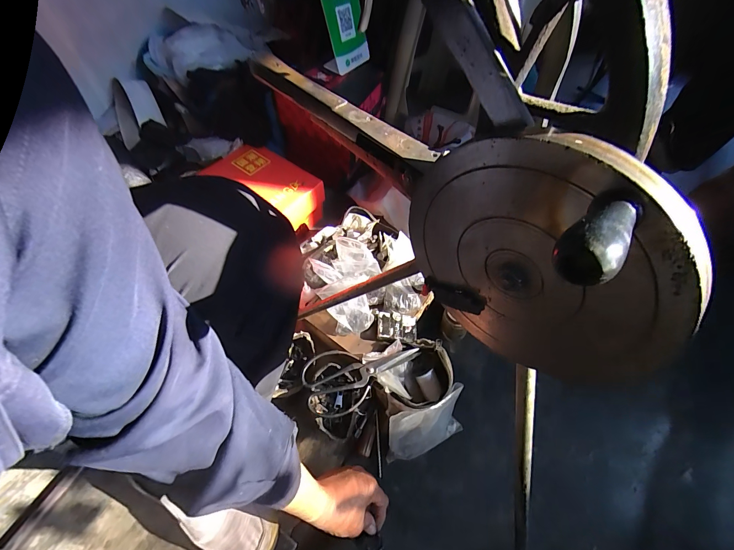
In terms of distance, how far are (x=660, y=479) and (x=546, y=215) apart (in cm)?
65.0

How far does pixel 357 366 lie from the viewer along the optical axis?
53.5cm

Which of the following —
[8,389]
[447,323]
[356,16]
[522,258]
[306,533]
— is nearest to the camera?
[8,389]

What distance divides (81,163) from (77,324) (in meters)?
0.077

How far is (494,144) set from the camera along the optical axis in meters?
0.174

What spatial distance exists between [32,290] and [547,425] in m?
0.676

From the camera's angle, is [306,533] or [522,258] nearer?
[522,258]

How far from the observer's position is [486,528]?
49.9cm

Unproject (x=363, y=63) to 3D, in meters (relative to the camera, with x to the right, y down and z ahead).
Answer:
(-0.010, -0.572, 0.879)

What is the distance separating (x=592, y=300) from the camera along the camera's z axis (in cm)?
18.4

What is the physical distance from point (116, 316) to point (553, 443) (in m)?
0.650

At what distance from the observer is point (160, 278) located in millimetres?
208

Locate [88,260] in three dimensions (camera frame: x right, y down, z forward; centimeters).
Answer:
(-13.1, -0.7, 15.4)

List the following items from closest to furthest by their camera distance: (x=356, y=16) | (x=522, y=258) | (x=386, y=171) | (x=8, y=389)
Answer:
(x=8, y=389) → (x=522, y=258) → (x=386, y=171) → (x=356, y=16)

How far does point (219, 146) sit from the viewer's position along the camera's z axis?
0.731 meters

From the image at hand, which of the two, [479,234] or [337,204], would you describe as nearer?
[479,234]

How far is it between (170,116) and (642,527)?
1.182m

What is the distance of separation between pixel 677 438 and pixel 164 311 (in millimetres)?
808

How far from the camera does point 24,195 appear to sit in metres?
0.122

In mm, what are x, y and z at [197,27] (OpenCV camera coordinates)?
(-405, -592, 778)

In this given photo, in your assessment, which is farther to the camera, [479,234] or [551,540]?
[551,540]

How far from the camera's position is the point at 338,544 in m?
0.459

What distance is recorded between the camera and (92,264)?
155 millimetres
